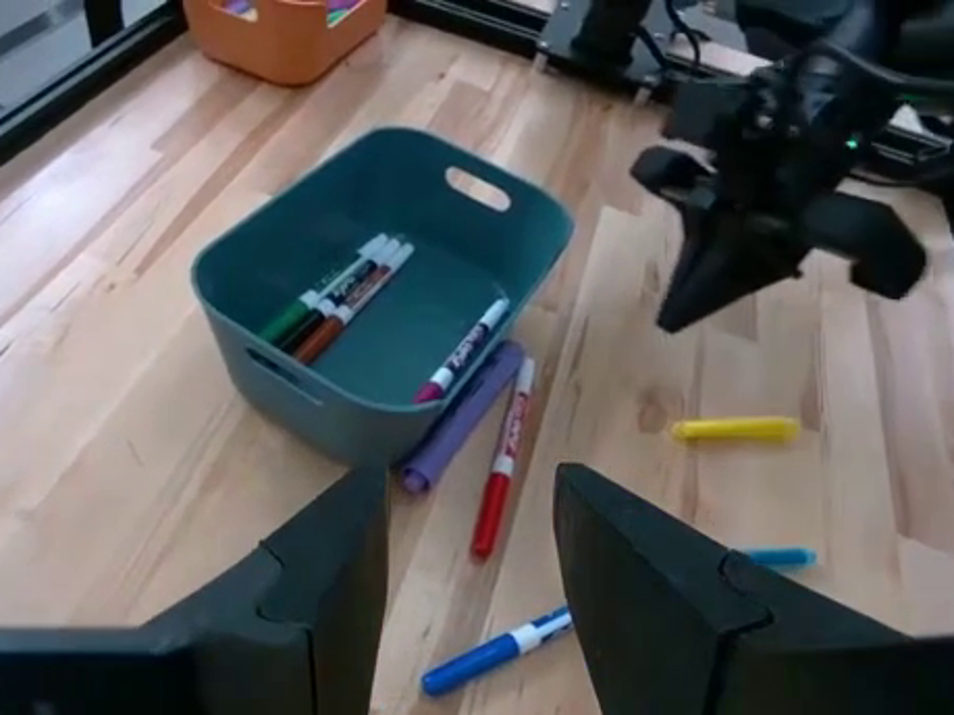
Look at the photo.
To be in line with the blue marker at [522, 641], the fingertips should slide 36 mm right.
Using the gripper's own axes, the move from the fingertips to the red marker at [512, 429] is 41 mm right, 104 mm down and 259 mm forward.
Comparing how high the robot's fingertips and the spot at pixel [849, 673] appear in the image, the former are higher.
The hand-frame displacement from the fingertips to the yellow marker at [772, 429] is 209 mm right, 118 mm down and 291 mm forward.
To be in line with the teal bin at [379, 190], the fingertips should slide 40 mm left.
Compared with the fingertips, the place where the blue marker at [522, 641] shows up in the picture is lower.
